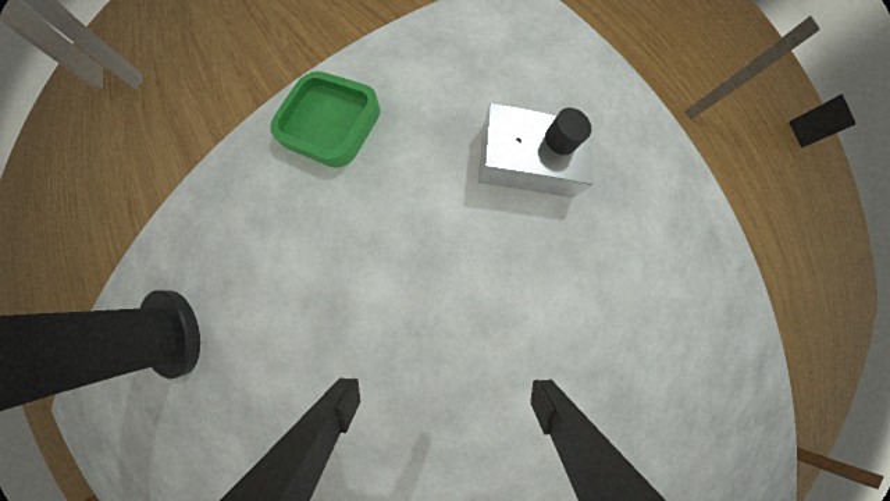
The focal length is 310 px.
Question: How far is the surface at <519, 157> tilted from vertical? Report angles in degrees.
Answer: 90°

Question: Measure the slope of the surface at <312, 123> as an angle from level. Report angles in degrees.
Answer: 0°

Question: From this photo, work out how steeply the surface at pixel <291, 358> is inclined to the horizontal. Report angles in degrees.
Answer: 0°

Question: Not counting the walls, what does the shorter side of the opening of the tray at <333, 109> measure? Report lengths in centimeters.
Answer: 6cm

